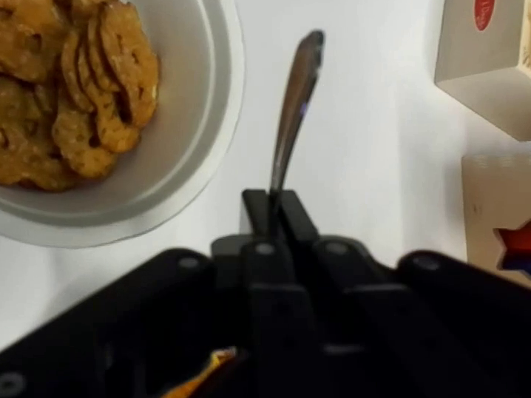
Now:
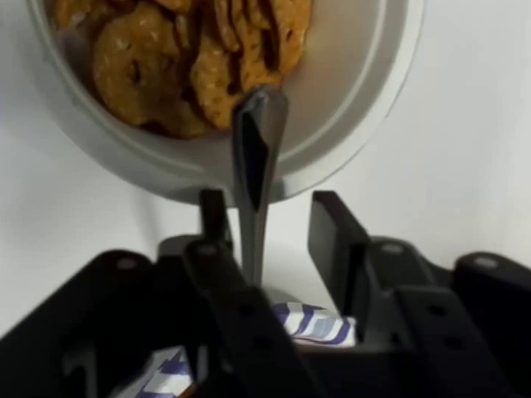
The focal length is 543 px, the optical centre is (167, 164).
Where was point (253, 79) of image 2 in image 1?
[110, 133]
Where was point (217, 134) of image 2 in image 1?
[85, 183]
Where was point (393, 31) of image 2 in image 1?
[223, 79]
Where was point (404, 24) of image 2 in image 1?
[230, 72]
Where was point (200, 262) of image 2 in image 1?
on the gripper
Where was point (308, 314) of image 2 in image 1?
hidden
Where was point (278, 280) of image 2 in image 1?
hidden
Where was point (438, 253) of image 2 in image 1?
hidden
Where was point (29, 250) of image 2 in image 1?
out of view
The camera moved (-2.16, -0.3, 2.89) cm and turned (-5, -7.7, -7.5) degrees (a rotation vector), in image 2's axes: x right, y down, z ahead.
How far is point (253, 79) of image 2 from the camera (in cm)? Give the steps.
In image 1: (110, 133)
Lens distortion: small
With the camera's turn undone = (110, 133) rotated by (5, 7.7, 7.5) degrees = (191, 83)
Shift in x = 191 − 253 = -62 px
Pixels from centre = 191 − 167 = 24 px
Depth = (focal length × move right − pixels from centre × move ahead) ÷ shift = (543 × (-2.16) − 24 × 2.89) ÷ (-62) = (-1172.88 − 69.36) ÷ (-62) = -1242.24 ÷ (-62) = 20.0 cm
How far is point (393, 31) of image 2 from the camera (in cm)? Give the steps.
In image 1: (223, 79)
Lens distortion: small
With the camera's turn undone = (223, 79) rotated by (5, 7.7, 7.5) degrees = (314, 40)
Shift in x = 314 − 393 = -79 px
Pixels from centre = 314 − 167 = 147 px
Depth = (focal length × move right − pixels from centre × move ahead) ÷ shift = (543 × (-2.16) − 147 × 2.89) ÷ (-79) = (-1172.88 − 424.83) ÷ (-79) = -1597.71 ÷ (-79) = 20.2 cm
